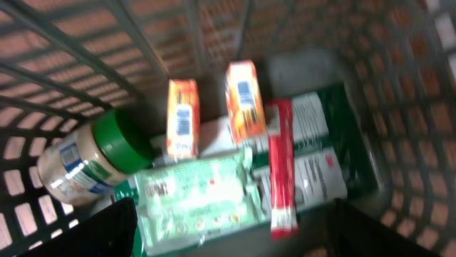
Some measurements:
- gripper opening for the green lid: 61 millimeters.
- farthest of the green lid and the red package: The red package.
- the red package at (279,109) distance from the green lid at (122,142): 169 millimeters.
